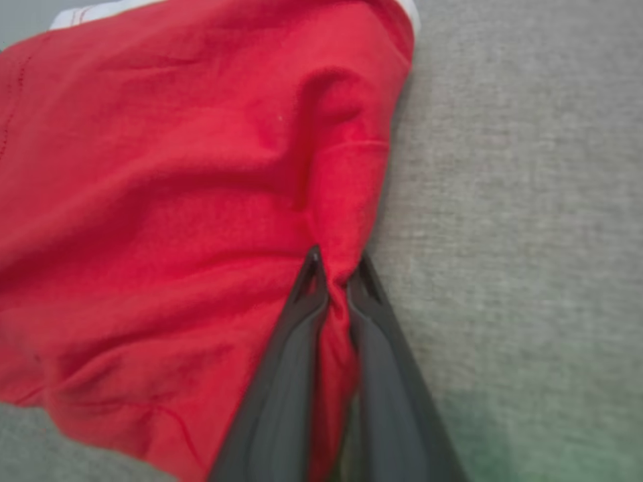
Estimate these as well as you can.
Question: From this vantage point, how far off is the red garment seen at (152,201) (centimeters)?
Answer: 11.1 cm

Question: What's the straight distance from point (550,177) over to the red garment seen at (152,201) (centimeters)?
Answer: 12.2 cm

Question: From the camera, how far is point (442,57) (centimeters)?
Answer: 12.5 cm

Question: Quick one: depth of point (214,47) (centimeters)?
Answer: 11.9 cm

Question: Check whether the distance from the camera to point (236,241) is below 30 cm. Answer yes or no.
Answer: yes

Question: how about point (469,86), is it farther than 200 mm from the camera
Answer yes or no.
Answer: no

